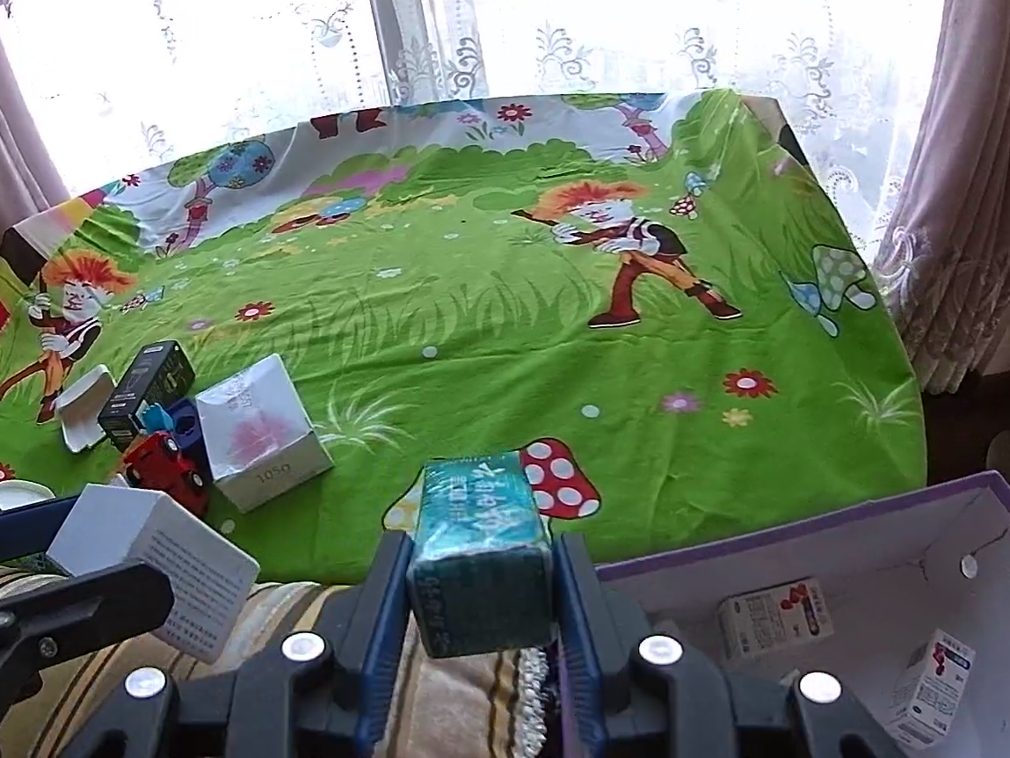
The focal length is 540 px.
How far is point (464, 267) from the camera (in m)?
0.458
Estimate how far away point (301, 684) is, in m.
0.072
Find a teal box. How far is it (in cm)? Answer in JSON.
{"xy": [482, 553], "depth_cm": 10.9}
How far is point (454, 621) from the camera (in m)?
0.111
